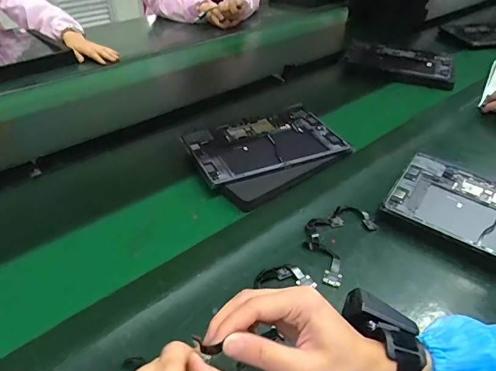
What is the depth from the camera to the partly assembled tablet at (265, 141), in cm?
69.5
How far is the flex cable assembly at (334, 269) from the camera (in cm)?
54.2
